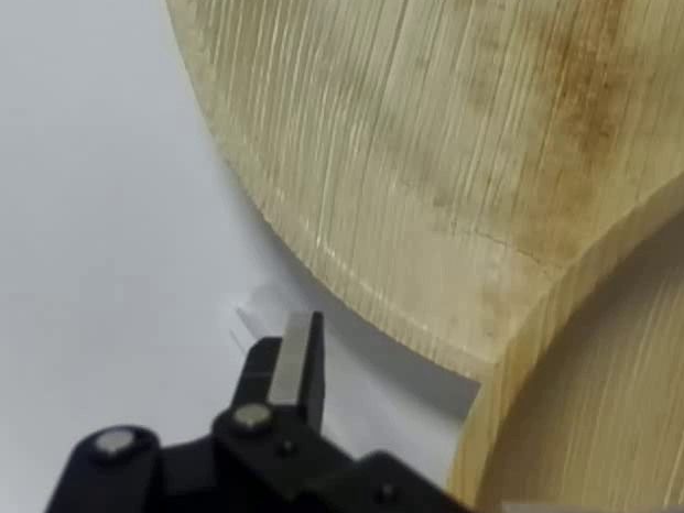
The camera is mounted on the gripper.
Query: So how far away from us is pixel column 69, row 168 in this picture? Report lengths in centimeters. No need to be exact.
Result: approximately 24 centimeters
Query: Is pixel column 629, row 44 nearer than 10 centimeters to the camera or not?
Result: no
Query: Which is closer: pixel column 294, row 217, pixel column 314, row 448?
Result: pixel column 314, row 448
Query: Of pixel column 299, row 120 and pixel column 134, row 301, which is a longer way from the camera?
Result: pixel column 134, row 301
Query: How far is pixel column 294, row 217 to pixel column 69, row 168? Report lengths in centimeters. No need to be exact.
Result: approximately 9 centimeters
